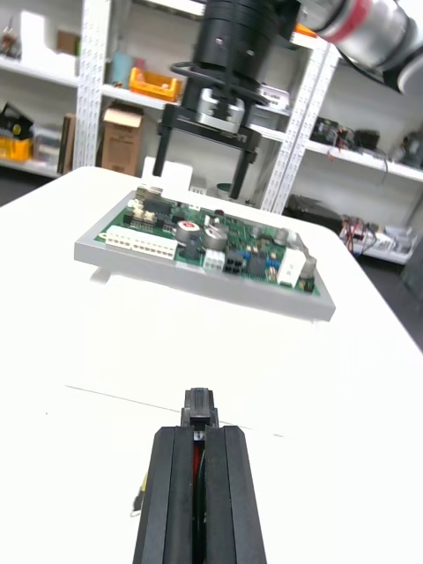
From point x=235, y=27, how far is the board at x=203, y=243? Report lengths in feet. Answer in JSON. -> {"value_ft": 0.8}
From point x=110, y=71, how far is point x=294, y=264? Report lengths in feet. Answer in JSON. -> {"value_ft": 8.4}
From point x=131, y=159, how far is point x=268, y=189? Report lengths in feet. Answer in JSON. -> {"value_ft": 3.3}
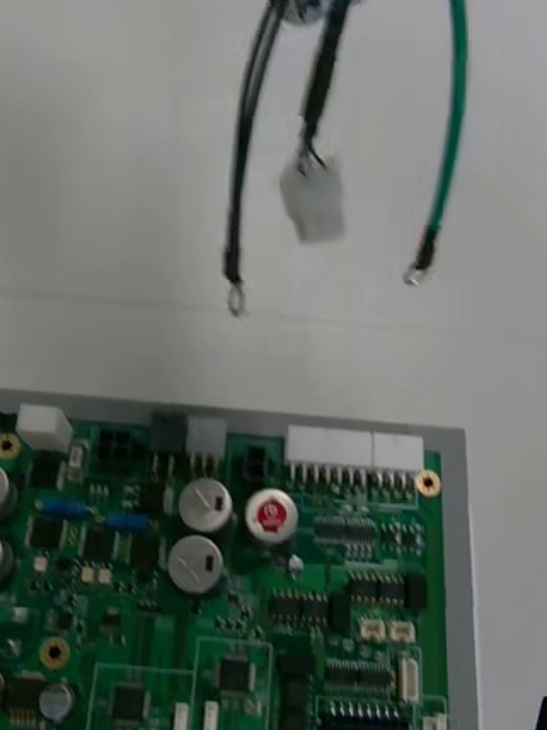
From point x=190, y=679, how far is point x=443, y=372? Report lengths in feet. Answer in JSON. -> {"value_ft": 0.9}
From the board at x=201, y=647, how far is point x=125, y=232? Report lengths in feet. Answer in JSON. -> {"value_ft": 1.0}
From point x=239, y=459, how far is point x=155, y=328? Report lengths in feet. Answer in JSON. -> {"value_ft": 0.7}
